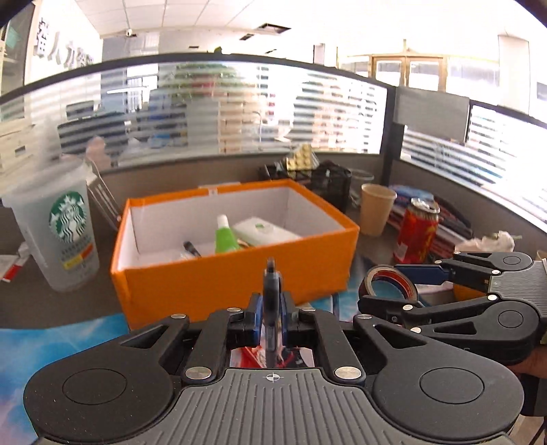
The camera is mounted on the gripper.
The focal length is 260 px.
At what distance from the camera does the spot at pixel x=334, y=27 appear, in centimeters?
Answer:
Close to 334.6 cm.
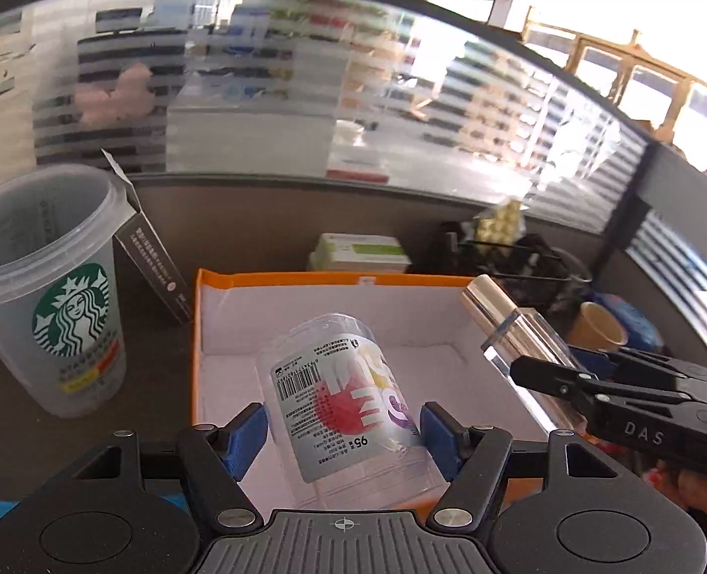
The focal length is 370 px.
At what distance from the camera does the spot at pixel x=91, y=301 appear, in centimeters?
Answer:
Close to 20.4 cm.
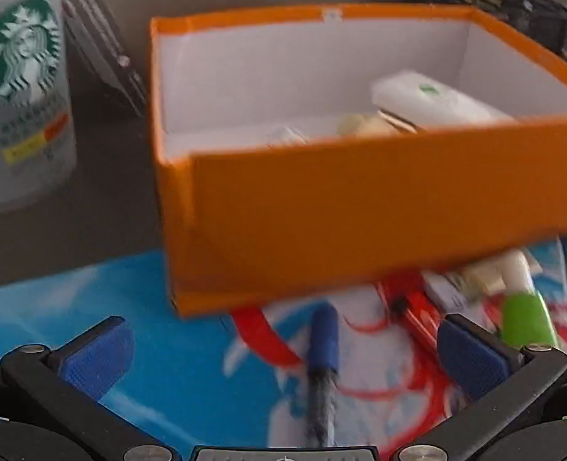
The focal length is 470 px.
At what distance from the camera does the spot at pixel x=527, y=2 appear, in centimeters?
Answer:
Close to 45.3 cm.
